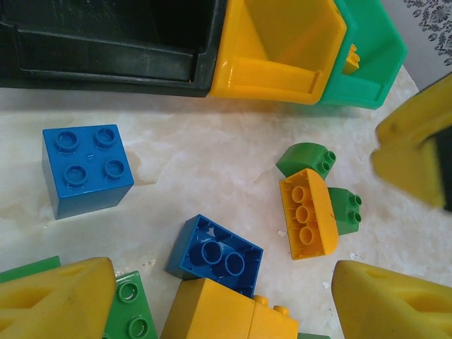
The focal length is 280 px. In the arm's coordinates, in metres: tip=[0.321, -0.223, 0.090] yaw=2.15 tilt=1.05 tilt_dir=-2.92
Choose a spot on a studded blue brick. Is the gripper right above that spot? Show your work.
Studded blue brick: at (85, 164)
Spot straight below the gripper: (149, 289)
Error right in the picture ≈ -0.048 m
Error up in the picture ≈ 0.045 m
Picture right, in the arm's axes = (cos(yaw), sin(yaw)) = (cos(2.15), sin(2.15)) = (-0.547, 0.837)
Picture up, in the arm's axes = (-sin(yaw), cos(yaw)) = (-0.837, -0.547)
Move = error right · picture right + error up · picture up = -0.048 · (-0.547, 0.837) + 0.045 · (-0.837, -0.547) = (-0.011, -0.065) m
Goal = tip + move = (0.321, -0.223) + (-0.011, -0.065) = (0.310, -0.288) m
Length of the move = √((-0.011)² + (-0.065)²) = 0.066 m
Lined up (within 0.02 m)? 0.066 ≥ 0.02, so no
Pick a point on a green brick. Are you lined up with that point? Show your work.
Green brick: at (304, 155)
Spot straight below the gripper: (149, 289)
Error right in the picture ≈ 0.107 m
Error up in the picture ≈ 0.106 m
Picture right, in the arm's axes = (cos(yaw), sin(yaw)) = (cos(2.15), sin(2.15)) = (-0.547, 0.837)
Picture up, in the arm's axes = (-sin(yaw), cos(yaw)) = (-0.837, -0.547)
Move = error right · picture right + error up · picture up = 0.107 · (-0.547, 0.837) + 0.106 · (-0.837, -0.547) = (-0.147, 0.032) m
Goal = tip + move = (0.321, -0.223) + (-0.147, 0.032) = (0.174, -0.191) m
Length of the move = √((-0.147)² + 0.032²) = 0.150 m
Lined up (within 0.02 m)? 0.150 ≥ 0.02, so no
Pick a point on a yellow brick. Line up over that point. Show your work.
Yellow brick: at (207, 311)
Spot straight below the gripper: (149, 289)
Error right in the picture ≈ 0.019 m
Error up in the picture ≈ -0.011 m
Picture right, in the arm's axes = (cos(yaw), sin(yaw)) = (cos(2.15), sin(2.15)) = (-0.547, 0.837)
Picture up, in the arm's axes = (-sin(yaw), cos(yaw)) = (-0.837, -0.547)
Move = error right · picture right + error up · picture up = 0.019 · (-0.547, 0.837) + (-0.011) · (-0.837, -0.547) = (-0.001, 0.022) m
Goal = tip + move = (0.321, -0.223) + (-0.001, 0.022) = (0.320, -0.201) m
Length of the move = √((-0.001)² + 0.022²) = 0.022 m
Lined up already (within 0.02 m)? 0.022 ≥ 0.02, so no
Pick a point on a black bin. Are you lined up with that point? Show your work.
Black bin: at (142, 46)
Spot straight below the gripper: (149, 289)
Error right in the picture ≈ -0.037 m
Error up in the picture ≈ 0.116 m
Picture right, in the arm's axes = (cos(yaw), sin(yaw)) = (cos(2.15), sin(2.15)) = (-0.547, 0.837)
Picture up, in the arm's axes = (-sin(yaw), cos(yaw)) = (-0.837, -0.547)
Move = error right · picture right + error up · picture up = -0.037 · (-0.547, 0.837) + 0.116 · (-0.837, -0.547) = (-0.077, -0.094) m
Goal = tip + move = (0.321, -0.223) + (-0.077, -0.094) = (0.244, -0.317) m
Length of the move = √((-0.077)² + (-0.094)²) = 0.122 m
Lined up (within 0.02 m)? 0.122 ≥ 0.02, so no
